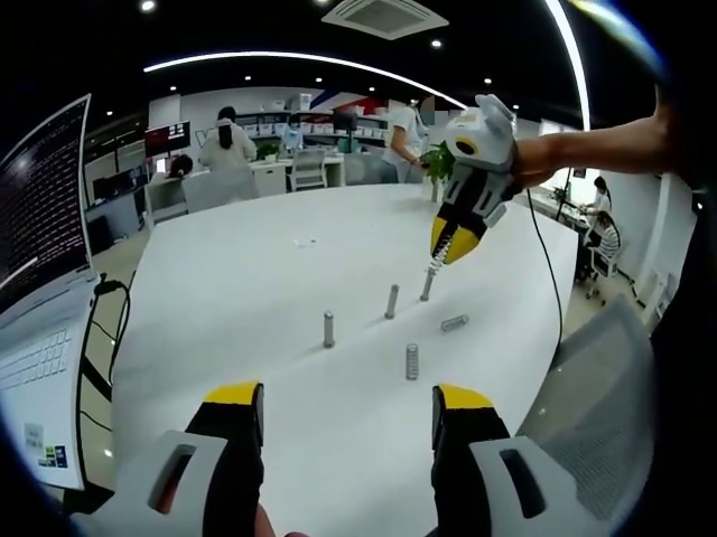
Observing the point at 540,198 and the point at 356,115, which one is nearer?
the point at 540,198

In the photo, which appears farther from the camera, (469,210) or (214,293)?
(214,293)

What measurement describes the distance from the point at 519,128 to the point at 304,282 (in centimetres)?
638.7

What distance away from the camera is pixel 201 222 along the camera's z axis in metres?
0.738

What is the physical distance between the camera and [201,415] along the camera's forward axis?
0.216 ft

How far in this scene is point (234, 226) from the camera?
27.02 inches

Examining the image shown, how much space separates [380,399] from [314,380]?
3.22 inches

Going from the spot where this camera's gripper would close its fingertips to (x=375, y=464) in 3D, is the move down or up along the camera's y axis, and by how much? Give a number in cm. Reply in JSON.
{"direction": "down", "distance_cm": 12.4}

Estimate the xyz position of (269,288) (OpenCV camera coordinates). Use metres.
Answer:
(-0.156, 0.017, 0.419)

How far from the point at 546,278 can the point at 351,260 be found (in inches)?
22.07

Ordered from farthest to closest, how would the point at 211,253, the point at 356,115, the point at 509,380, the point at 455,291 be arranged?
the point at 356,115
the point at 211,253
the point at 455,291
the point at 509,380

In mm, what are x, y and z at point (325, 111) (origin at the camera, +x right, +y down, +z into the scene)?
(-694, -4127, 4749)

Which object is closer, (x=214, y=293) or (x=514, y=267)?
(x=214, y=293)

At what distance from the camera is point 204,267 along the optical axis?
46.7 cm

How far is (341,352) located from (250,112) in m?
5.731

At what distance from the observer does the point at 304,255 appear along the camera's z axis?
1.747 feet

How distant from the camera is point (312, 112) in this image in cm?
466.0

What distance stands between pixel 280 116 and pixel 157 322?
580.0 cm

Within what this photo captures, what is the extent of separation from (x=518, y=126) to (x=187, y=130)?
21.538 feet

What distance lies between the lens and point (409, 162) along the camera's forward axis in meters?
1.476

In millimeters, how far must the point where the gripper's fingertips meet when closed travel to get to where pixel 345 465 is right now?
138

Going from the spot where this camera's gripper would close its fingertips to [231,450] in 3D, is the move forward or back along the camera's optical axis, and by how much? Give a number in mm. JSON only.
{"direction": "back", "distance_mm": 61}

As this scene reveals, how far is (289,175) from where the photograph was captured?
2.793m

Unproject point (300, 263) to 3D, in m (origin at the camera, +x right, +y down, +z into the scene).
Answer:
(-0.114, -0.033, 0.501)

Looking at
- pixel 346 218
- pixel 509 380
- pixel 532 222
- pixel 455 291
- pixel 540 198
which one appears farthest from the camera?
pixel 540 198

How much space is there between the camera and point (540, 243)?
30.30 inches

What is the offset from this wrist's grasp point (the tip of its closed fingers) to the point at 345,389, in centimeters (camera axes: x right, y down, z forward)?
(-1.3, 7.2, 14.1)
